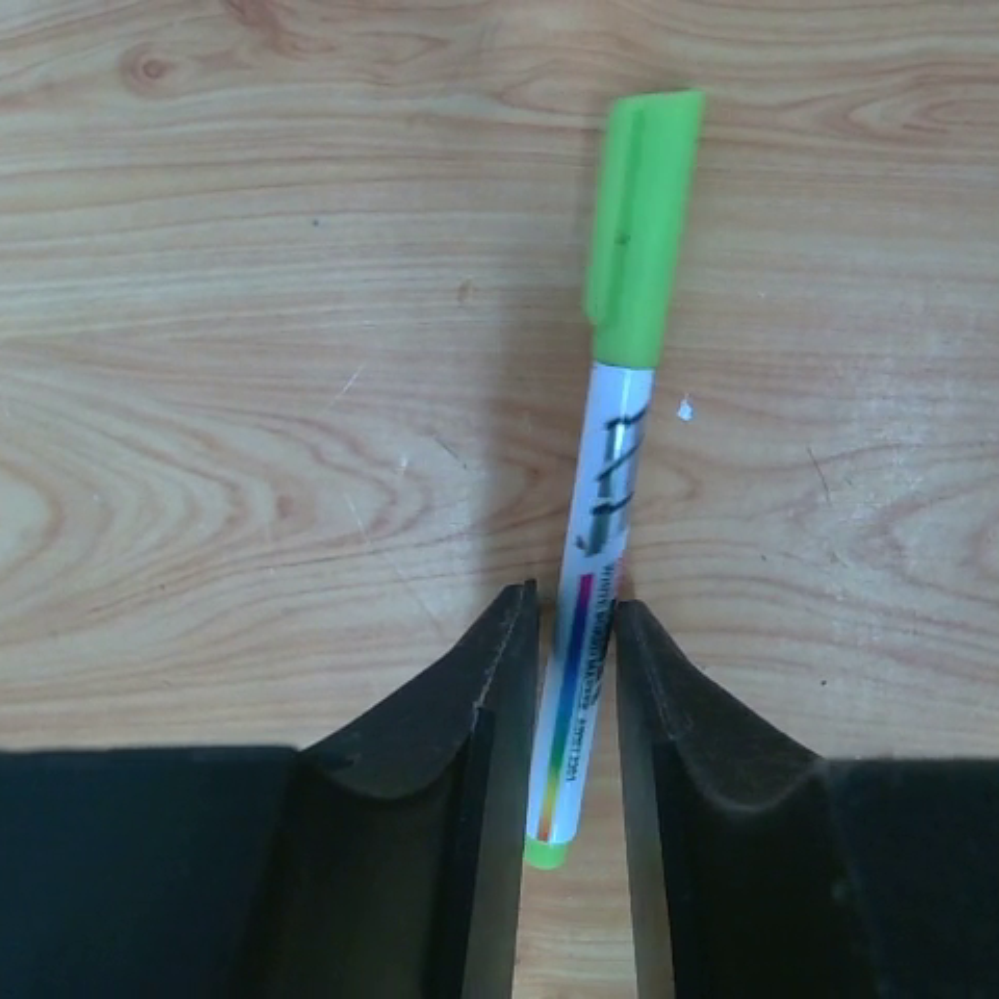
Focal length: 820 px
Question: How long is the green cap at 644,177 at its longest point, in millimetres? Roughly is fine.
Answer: About 40 millimetres

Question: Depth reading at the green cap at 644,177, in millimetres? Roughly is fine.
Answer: About 120 millimetres

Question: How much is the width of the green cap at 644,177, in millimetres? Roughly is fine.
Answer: About 13 millimetres

